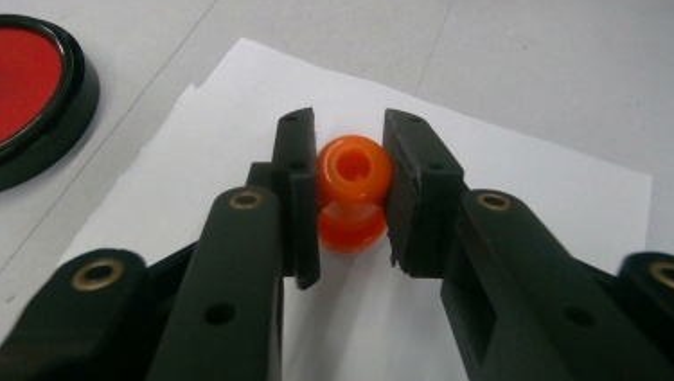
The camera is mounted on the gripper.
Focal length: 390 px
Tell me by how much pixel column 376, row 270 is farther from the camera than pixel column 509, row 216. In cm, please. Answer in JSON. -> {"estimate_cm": 4.1}
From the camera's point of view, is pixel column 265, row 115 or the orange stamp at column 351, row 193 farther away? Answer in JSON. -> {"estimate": "pixel column 265, row 115"}
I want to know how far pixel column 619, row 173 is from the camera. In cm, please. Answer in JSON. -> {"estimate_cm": 12.9}
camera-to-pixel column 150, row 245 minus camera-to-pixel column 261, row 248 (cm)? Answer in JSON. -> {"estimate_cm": 5.2}
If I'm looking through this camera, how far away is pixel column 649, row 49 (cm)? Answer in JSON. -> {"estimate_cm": 15.4}
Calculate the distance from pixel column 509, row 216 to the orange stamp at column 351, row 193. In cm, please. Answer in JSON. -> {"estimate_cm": 3.7}
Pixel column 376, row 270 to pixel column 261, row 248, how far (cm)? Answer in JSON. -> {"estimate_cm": 5.8}
